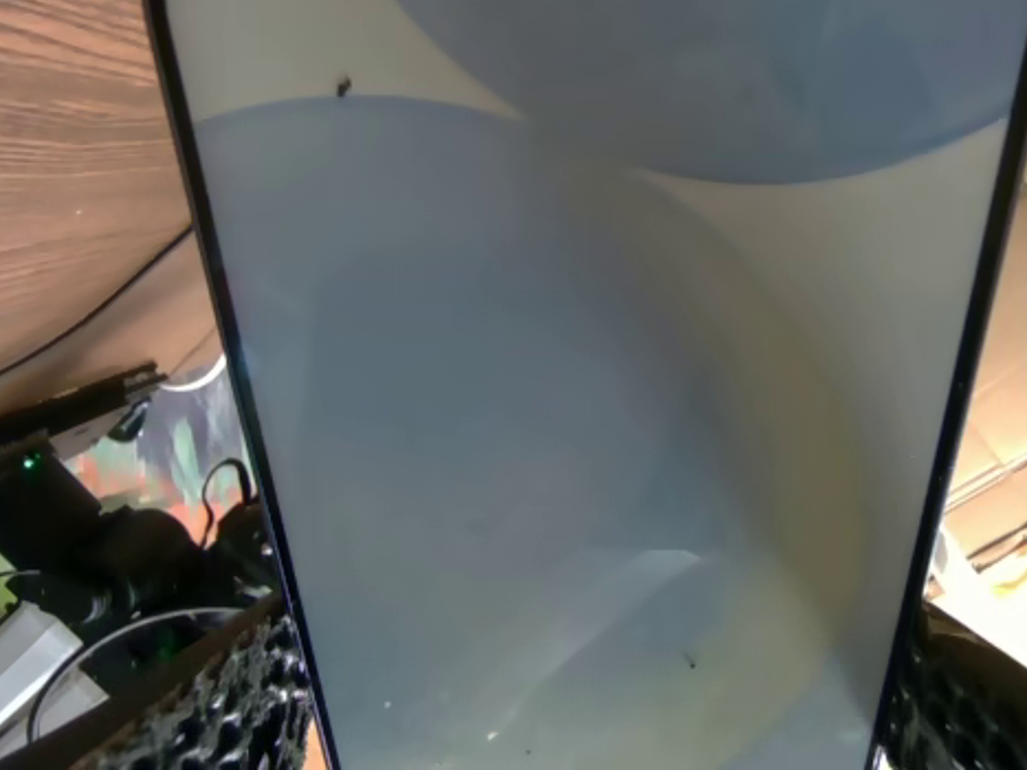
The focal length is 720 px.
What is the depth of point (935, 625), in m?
0.082
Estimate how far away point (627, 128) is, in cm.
6.0
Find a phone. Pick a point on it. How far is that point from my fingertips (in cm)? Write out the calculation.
Where the fingertips would meet: at (606, 628), depth ≈ 9.5 cm
Phone: at (603, 207), depth ≈ 6.3 cm
Forward = object depth - fingertip depth = 6.3 - 9.5 = -3.2 cm
Right of the fingertips ≈ 0.0 cm
Down from the fingertips ≈ -4.8 cm
Distance = √(forward² + right² + down²) = √((-3.2)² + 0.0² + (-4.8)²) = 5.8 cm
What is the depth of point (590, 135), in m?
0.061
